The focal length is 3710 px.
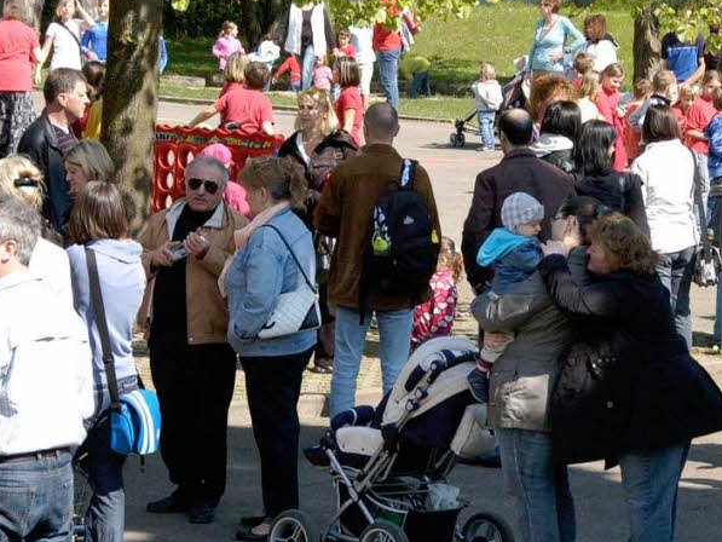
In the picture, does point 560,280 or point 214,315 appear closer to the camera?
point 560,280

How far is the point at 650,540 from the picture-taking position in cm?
1625

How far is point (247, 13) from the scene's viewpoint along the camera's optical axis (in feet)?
252

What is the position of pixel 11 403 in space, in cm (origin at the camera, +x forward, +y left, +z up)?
(1089, 103, -39)

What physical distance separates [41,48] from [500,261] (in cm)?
2919

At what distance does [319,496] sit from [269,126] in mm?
9798

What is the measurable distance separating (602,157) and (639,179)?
3.04ft

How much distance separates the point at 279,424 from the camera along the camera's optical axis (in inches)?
715

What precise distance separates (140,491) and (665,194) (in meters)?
4.96

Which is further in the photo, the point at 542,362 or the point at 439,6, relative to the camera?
the point at 439,6

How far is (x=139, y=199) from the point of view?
2864cm

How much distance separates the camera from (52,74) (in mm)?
23692

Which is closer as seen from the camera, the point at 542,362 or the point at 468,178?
the point at 542,362

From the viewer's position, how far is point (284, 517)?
17.5 meters

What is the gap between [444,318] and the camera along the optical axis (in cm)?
2482

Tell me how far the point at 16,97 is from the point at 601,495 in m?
21.9

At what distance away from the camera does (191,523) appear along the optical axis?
19336 millimetres

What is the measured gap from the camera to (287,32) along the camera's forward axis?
218ft

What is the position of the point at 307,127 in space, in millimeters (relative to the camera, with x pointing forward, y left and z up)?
(25712, 369, 994)

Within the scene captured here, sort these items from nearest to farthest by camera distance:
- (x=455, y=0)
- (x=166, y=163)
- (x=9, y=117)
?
1. (x=455, y=0)
2. (x=166, y=163)
3. (x=9, y=117)

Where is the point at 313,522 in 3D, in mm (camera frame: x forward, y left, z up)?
(19365, 246, -1310)

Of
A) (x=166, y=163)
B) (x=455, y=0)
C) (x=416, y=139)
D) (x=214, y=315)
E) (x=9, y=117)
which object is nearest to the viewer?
(x=214, y=315)

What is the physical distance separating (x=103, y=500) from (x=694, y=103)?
18464mm
